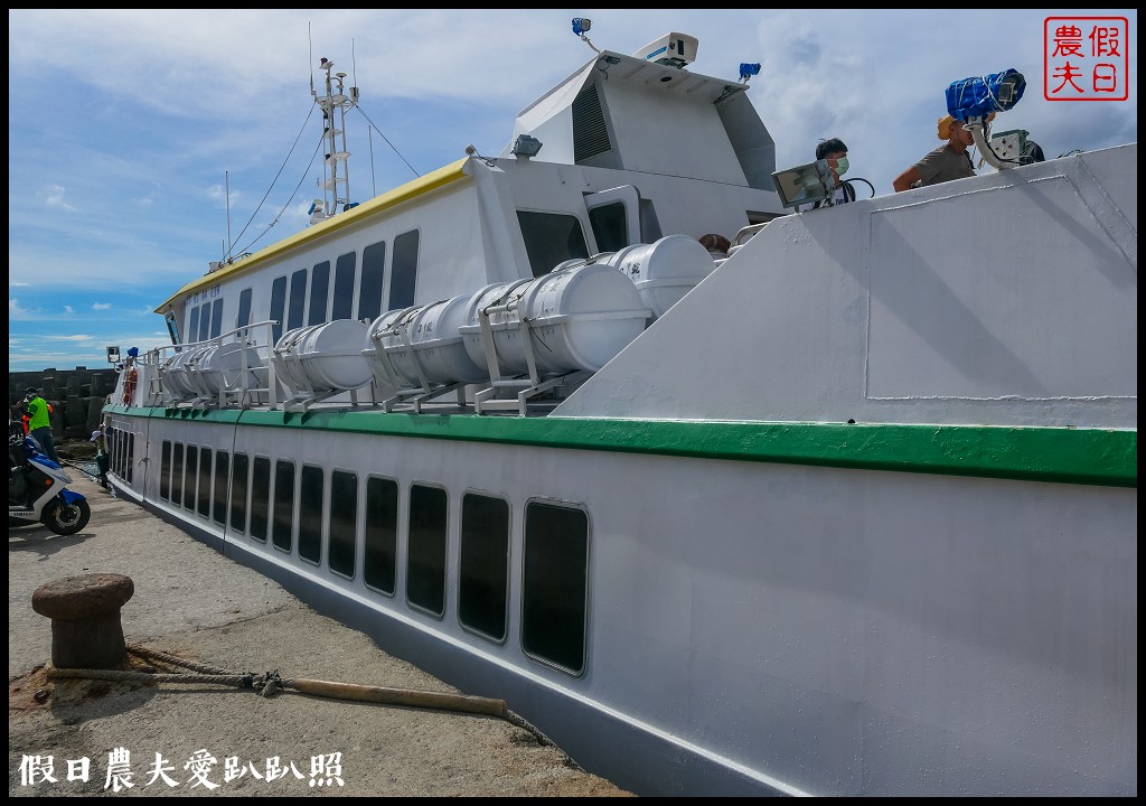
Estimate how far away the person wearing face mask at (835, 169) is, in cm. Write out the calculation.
Opposite edges: (830, 138), (830, 204)
True span ≈ 31.3 cm
Span in the image = 204 - 138 = 66 px
Focal length ≈ 850 px
Distance = focal length * true span / span in the image = 850 * 31.3 / 66 = 403.1 cm
